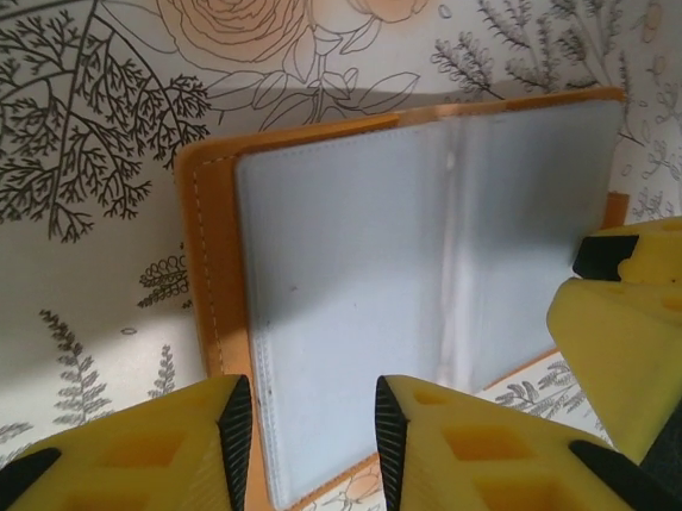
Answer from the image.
Operator: How far must you still advance to be level with the wallet?
Robot: 3.4 cm.
Operator: Lateral offset direction of the wallet relative to the TCP: left or right?
Robot: Right.
Operator: Using the camera on the wrist, should the hand be nudged up or down to point right at the wallet?
Robot: Up.
